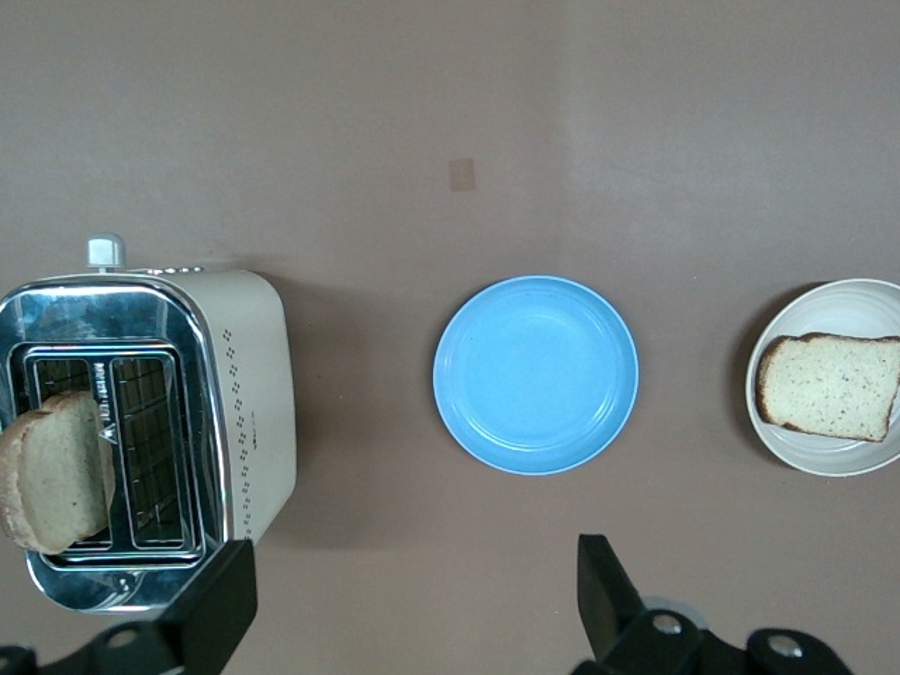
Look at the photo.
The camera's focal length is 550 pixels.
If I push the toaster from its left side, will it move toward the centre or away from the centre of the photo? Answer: Toward the centre.
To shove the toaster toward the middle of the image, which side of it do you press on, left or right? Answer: Left.
